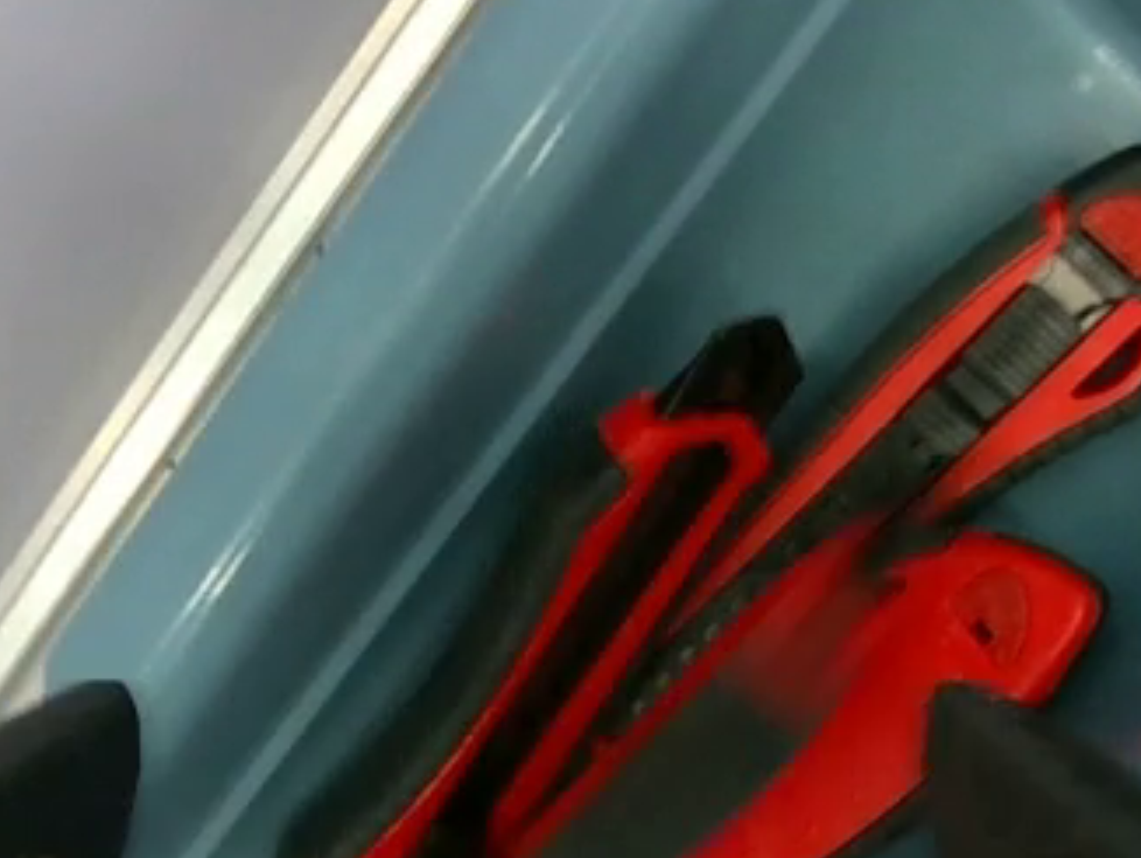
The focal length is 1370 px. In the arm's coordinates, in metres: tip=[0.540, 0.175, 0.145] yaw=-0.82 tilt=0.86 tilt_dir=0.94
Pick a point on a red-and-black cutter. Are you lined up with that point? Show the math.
Red-and-black cutter: at (596, 565)
Where the gripper would land if lowered vertically: (666, 625)
Gap right in the image ≈ -0.010 m
Gap up in the image ≈ 0.012 m
Image right, in the arm's axes = (cos(yaw), sin(yaw)) = (cos(-0.82), sin(-0.82)) = (0.682, -0.731)
Image up, in the arm's axes = (-sin(yaw), cos(yaw)) = (0.731, 0.682)
Move = gap right * image right + gap up * image up = -0.010 * (0.682, -0.731) + 0.012 * (0.731, 0.682) = (0.002, 0.015) m
Target = tip + move = (0.540, 0.175) + (0.002, 0.015) = (0.542, 0.190) m
Distance to move = sqrt(0.002^2 + 0.015^2) = 0.015 m
Lined up (within 0.02 m)? 0.015 < 0.02, so yes
